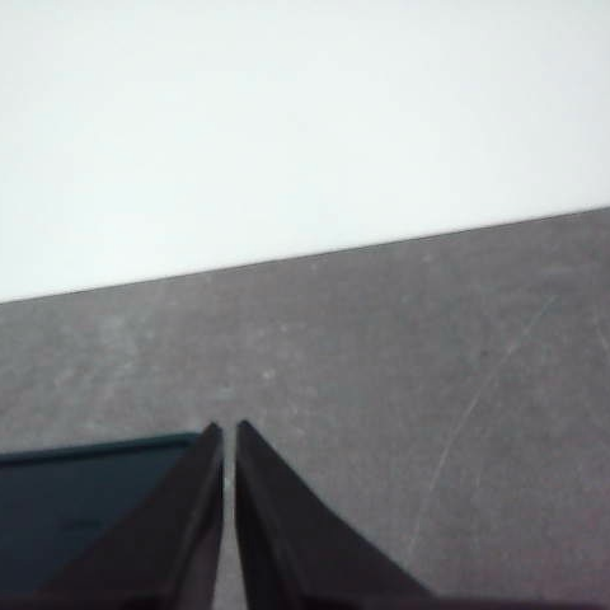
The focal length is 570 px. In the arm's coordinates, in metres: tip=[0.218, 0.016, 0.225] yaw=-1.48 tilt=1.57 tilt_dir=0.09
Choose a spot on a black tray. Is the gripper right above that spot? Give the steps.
Black tray: at (14, 515)
Going straight down, the gripper lands: below the picture
Offset right in the picture ≈ -0.206 m
Offset up in the picture ≈ 0.233 m
Picture right, in the arm's axes = (cos(yaw), sin(yaw)) = (cos(-1.48), sin(-1.48)) = (0.091, -0.996)
Picture up, in the arm's axes = (-sin(yaw), cos(yaw)) = (0.996, 0.091)
Move = offset right × picture right + offset up × picture up = -0.206 × (0.091, -0.996) + 0.233 × (0.996, 0.091) = (0.213, 0.226) m
Goal = tip + move = (0.218, 0.016) + (0.213, 0.226) = (0.431, 0.242) m
Length of the move = √(0.213² + 0.226²) = 0.311 m
Lined up (within 0.02 m)? 0.311 ≥ 0.02, so no
